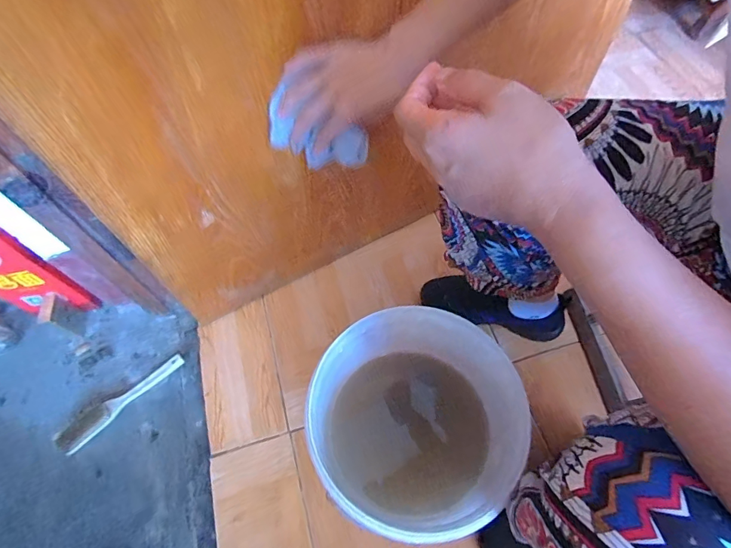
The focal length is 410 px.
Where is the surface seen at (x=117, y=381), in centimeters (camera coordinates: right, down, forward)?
(-43.9, 19.1, 72.5)

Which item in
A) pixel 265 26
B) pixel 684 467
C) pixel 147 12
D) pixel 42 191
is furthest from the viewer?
pixel 42 191

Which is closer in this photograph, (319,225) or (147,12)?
(147,12)

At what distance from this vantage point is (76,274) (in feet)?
2.263

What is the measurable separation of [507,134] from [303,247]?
0.555 meters

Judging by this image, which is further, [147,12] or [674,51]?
[674,51]

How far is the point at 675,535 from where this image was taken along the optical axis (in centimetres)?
19.8

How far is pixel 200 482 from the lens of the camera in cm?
65.8

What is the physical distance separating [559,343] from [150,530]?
737 mm

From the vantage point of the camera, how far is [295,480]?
0.654 metres

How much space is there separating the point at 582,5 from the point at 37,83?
0.719 meters

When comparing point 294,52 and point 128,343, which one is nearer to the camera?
point 294,52

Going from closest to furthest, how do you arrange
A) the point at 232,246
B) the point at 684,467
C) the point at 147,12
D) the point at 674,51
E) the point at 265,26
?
the point at 684,467
the point at 147,12
the point at 265,26
the point at 232,246
the point at 674,51

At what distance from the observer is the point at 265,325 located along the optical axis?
775 mm

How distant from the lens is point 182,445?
2.257 ft

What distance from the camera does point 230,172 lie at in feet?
1.761

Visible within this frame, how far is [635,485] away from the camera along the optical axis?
8.46 inches

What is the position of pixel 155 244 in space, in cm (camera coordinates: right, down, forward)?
(-28.9, -4.1, 56.2)

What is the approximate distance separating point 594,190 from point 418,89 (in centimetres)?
14.0

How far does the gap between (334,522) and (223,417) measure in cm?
24.7

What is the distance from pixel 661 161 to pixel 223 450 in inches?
27.40

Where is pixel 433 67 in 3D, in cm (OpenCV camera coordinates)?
(4.9, -14.8, 29.2)

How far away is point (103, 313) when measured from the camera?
0.796 metres
